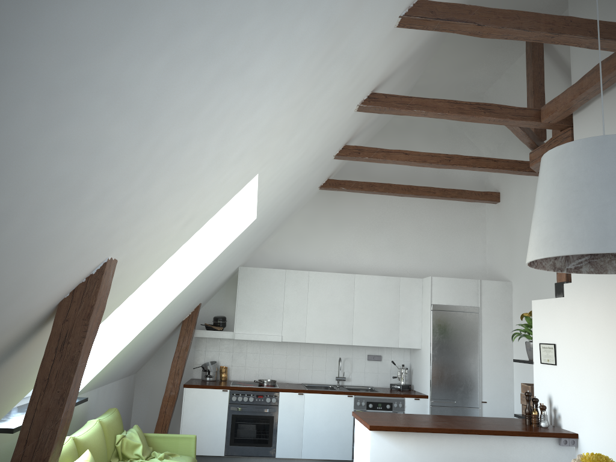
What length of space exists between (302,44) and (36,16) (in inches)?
55.2

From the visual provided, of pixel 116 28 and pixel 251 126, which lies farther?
pixel 251 126

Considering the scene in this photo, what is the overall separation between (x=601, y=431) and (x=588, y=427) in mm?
169

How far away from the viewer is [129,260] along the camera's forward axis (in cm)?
265

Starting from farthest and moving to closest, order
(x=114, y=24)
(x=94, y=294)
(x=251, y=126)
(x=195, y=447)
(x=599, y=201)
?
(x=195, y=447), (x=251, y=126), (x=94, y=294), (x=599, y=201), (x=114, y=24)

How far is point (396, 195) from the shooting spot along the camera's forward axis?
732 centimetres

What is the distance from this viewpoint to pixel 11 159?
4.05 ft

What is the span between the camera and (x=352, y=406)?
6.34 meters

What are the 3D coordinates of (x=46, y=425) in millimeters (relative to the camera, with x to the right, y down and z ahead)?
(-1079, 799, 2198)

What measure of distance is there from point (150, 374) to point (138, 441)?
2493 millimetres

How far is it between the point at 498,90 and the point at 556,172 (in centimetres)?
479

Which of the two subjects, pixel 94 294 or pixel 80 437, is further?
pixel 80 437

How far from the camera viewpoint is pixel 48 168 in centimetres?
140

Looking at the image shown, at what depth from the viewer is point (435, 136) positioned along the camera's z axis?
789 centimetres

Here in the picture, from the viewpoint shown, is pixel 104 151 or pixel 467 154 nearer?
pixel 104 151

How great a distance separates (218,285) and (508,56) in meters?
4.33

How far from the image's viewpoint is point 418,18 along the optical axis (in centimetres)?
324

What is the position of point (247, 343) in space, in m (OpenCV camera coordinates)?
(-0.80, 1.50, 7.07)

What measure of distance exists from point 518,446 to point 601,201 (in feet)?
9.13

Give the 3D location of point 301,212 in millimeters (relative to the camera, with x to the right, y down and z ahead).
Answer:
(-97, -257, 7472)

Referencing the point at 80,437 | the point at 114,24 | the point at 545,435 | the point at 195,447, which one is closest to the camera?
the point at 114,24

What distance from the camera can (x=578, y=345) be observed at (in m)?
4.30

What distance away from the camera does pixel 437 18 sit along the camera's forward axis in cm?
325
